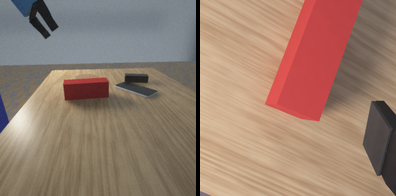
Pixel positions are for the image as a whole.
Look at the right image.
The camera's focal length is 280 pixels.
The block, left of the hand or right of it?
Right.
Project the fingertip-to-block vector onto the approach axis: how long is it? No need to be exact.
16 centimetres.
